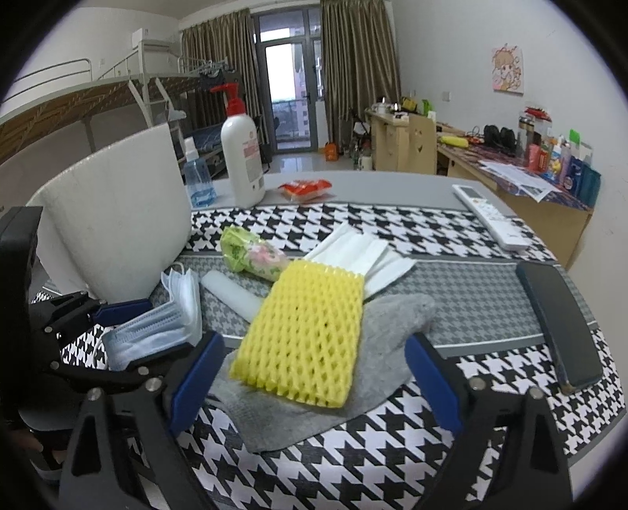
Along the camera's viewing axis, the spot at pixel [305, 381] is 11.6cm out.
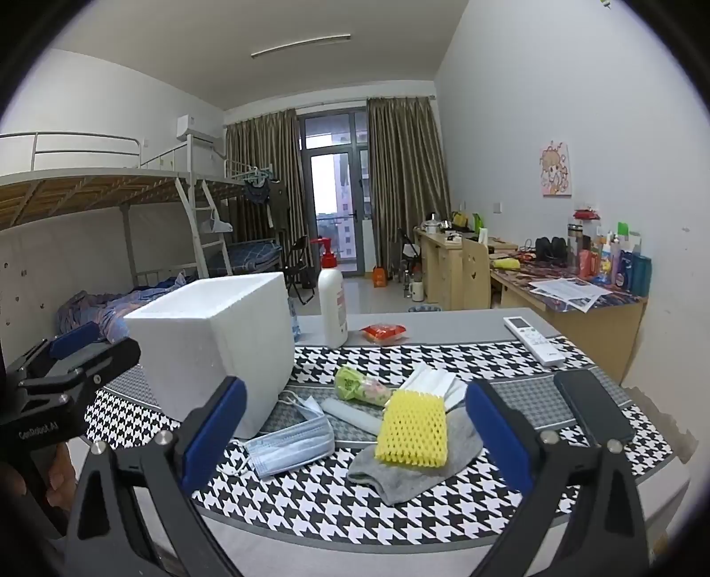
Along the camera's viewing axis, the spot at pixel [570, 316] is 58.7cm out.
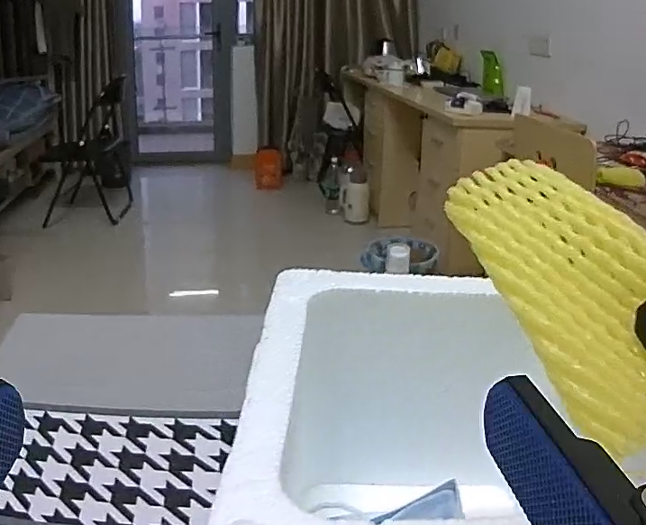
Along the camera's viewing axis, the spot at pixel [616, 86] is 172.1cm out.
